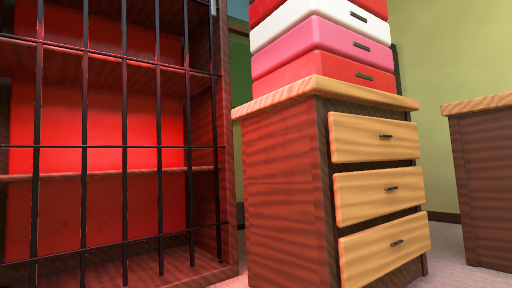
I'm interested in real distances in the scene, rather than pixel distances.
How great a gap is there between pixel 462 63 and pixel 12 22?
2.757 meters

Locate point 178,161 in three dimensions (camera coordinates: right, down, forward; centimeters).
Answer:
(-46.6, 10.5, 151.6)

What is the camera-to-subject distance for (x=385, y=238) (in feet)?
2.828

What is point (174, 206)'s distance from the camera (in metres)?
1.474

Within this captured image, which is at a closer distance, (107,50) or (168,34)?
(107,50)

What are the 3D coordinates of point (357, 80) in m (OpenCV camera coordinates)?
(0.389, -0.243, 0.967)

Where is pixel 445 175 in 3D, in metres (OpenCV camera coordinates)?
(1.466, 0.244, 1.952)

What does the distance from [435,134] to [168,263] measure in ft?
6.950

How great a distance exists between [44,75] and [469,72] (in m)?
2.598

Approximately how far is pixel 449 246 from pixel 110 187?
1879 millimetres

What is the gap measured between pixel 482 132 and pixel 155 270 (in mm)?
1598

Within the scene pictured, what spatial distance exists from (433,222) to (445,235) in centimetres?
38.5

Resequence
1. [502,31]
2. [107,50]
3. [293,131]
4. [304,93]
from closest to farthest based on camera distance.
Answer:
[304,93] < [293,131] < [107,50] < [502,31]

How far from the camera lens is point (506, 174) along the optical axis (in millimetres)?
1064

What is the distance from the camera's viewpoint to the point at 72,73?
1.097m

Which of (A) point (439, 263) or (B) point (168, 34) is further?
(B) point (168, 34)

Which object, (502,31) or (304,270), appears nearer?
(304,270)

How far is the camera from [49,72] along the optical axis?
1074 millimetres

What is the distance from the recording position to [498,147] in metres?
1.085

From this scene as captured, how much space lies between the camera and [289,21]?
0.959 m

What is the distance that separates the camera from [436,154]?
78.85 inches

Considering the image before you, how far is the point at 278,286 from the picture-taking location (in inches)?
35.82

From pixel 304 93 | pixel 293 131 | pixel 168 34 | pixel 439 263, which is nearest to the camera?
pixel 304 93
